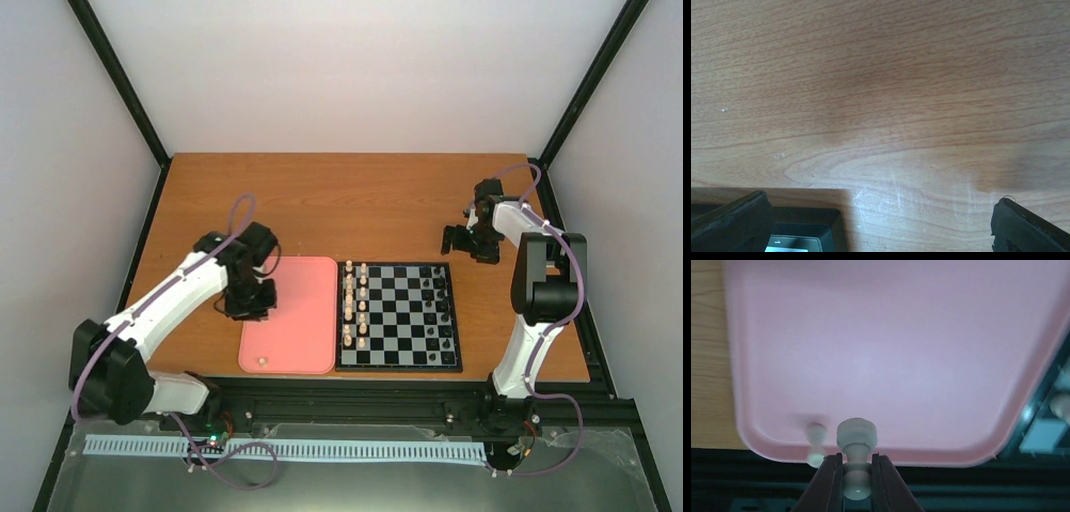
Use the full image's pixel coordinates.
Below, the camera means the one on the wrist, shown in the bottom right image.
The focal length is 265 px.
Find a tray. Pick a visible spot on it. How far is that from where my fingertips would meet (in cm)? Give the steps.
Where the fingertips would meet: pixel (857, 471), depth ≈ 9.5 cm
Tray: pixel (878, 348), depth ≈ 18.5 cm
Forward = object depth − fingertip depth = 18.5 − 9.5 = 9.0 cm
Right of the fingertips ≈ 1.5 cm
Down from the fingertips ≈ -5.4 cm
Straight-line distance = √(forward² + right² + down²) = √(9.0² + 1.5² + (-5.4)²) = 10.6 cm
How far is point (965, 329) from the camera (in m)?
0.18
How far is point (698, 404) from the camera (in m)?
0.19
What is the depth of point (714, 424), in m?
0.20
